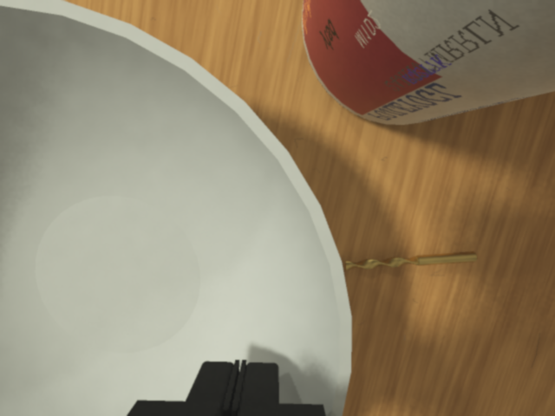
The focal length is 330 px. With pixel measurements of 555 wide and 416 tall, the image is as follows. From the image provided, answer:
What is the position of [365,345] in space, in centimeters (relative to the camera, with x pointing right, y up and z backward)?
(3.9, -6.0, -14.5)

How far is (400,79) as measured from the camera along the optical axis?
7.3 cm

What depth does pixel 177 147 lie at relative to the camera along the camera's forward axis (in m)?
0.115

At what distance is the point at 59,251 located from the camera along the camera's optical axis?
13.4 centimetres

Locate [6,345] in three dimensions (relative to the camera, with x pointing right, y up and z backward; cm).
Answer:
(-11.0, -5.6, -13.4)

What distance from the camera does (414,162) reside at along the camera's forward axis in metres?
0.132

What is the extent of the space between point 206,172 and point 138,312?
0.224 ft

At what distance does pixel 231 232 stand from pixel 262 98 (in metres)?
0.053

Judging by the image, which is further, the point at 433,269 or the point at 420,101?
the point at 433,269

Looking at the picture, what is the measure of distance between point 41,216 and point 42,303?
0.123 ft

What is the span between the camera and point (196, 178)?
0.398 ft

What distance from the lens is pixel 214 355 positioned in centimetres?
13.5

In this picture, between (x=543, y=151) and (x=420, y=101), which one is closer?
(x=420, y=101)

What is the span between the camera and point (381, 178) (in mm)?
133

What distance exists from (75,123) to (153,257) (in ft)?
0.187

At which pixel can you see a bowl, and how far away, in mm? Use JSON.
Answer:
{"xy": [149, 228], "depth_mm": 132}

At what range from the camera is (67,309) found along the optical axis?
0.451 ft
